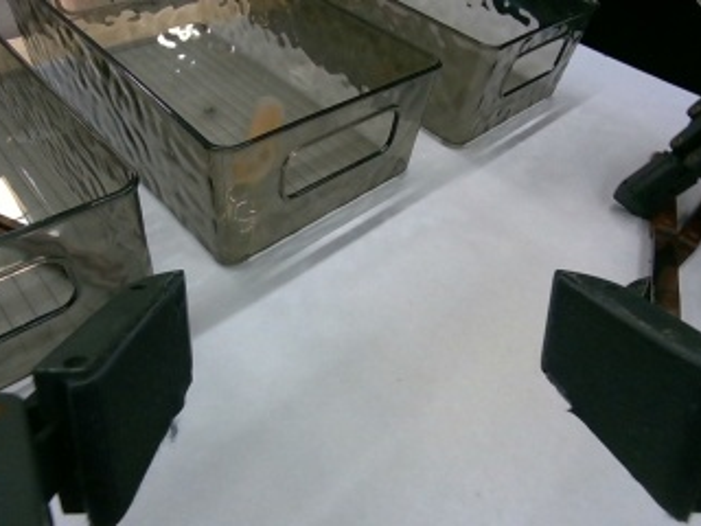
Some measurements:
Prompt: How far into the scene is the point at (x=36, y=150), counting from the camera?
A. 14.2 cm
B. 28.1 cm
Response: B.

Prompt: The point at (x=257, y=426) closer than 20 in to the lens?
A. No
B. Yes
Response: B.

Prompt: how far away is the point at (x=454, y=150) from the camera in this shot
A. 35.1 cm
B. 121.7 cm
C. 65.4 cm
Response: A.

